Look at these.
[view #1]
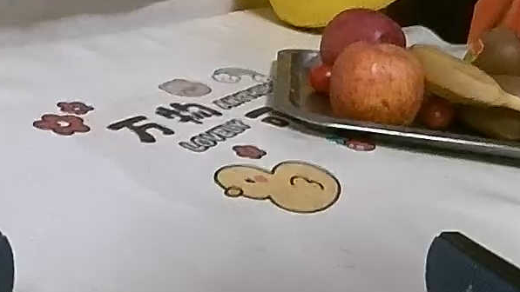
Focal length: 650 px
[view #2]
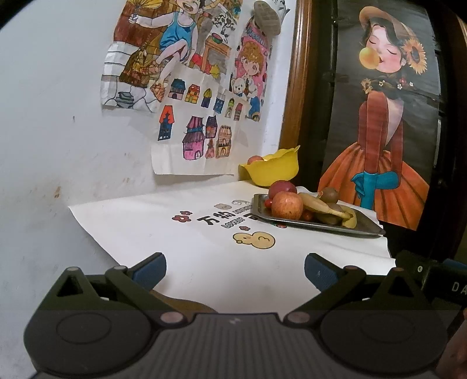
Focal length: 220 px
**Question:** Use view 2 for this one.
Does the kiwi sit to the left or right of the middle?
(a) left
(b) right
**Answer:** (b)

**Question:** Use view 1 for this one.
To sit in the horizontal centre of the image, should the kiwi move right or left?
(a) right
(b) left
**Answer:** (b)

